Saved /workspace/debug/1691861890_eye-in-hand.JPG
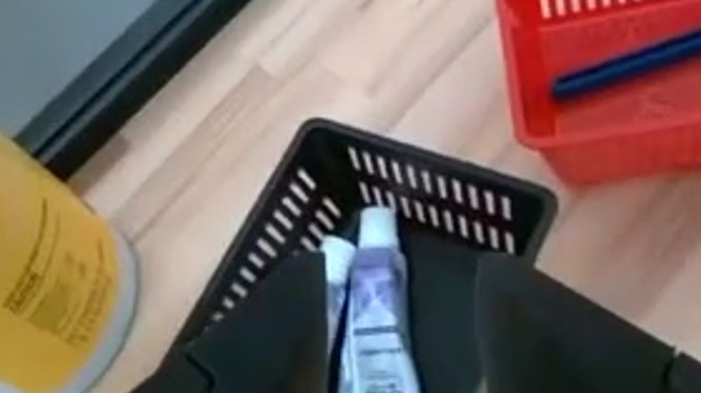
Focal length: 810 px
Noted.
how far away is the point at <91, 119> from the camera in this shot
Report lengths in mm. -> 433
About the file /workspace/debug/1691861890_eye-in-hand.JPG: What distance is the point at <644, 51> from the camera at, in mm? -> 357
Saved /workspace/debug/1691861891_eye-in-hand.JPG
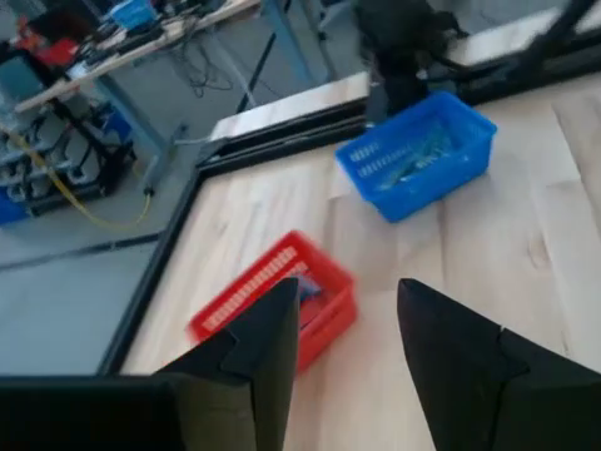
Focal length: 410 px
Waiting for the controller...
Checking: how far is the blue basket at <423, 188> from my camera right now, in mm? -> 420
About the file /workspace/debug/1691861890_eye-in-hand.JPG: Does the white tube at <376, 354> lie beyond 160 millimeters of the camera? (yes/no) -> Yes.
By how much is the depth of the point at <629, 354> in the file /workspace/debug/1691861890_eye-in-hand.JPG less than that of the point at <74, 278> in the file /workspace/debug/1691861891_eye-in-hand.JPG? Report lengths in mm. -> 2266
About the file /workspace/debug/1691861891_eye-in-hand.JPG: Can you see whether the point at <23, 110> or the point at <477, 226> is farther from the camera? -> point at <23, 110>
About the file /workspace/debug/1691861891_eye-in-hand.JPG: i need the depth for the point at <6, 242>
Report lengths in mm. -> 3074
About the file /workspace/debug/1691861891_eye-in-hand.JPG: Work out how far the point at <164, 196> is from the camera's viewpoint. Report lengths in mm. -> 2523
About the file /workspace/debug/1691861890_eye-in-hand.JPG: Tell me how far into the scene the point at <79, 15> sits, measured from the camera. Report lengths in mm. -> 1820
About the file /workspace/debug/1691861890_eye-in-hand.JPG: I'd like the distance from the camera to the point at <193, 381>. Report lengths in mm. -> 71
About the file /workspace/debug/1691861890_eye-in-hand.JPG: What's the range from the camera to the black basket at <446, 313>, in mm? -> 340
